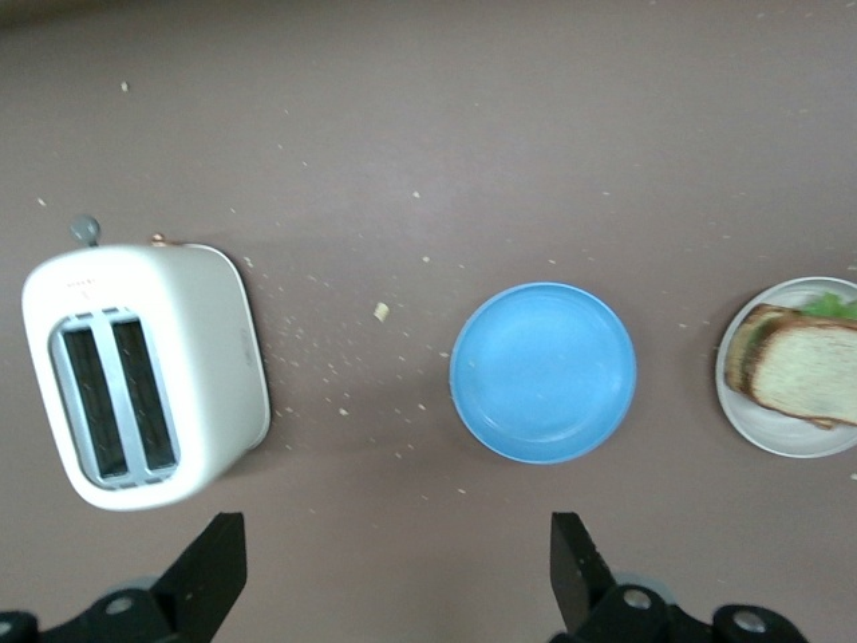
(1) quick one: x, y, z of the sandwich from the camera in centimeters? axes x right, y down, z forward.
Solution: (36.9, 2.9, 52.9)
(2) Give three numbers, x, y, z, in centimeters: the position of the toaster relative to the camera, with axes x right, y down, z forward.
Solution: (-25.1, 0.7, 44.4)
